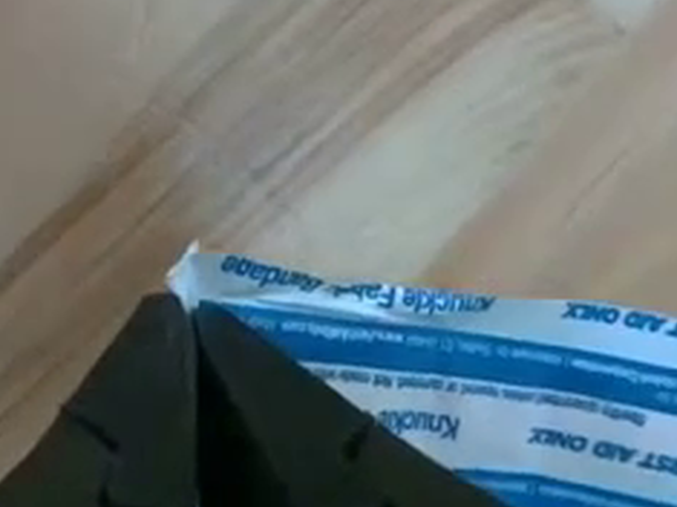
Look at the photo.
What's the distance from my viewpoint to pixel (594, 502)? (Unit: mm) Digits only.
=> 138
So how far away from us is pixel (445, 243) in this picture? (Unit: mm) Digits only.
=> 133
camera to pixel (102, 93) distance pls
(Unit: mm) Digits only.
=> 119
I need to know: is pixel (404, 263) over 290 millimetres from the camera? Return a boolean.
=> False
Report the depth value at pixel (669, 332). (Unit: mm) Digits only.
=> 139
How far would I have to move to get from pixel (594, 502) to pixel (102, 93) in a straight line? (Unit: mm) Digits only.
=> 85
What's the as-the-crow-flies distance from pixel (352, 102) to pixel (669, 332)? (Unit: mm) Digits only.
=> 53
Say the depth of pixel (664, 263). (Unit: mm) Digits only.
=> 141
